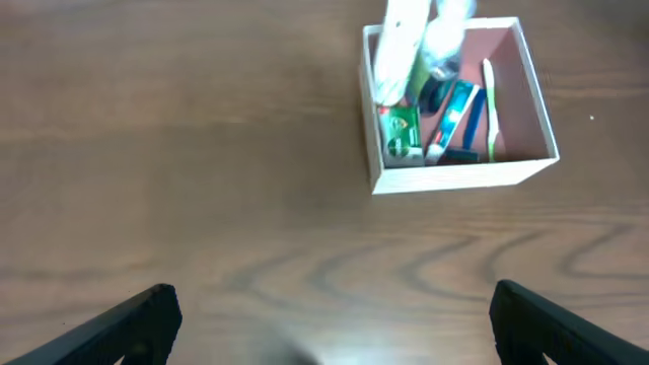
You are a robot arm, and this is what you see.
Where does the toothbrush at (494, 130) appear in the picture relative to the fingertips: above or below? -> Above.
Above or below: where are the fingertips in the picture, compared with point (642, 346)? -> Above.
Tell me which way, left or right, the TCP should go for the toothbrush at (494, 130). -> right
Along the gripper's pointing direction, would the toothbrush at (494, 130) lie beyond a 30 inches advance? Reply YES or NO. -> NO.
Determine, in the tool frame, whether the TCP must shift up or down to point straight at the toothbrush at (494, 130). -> Down.
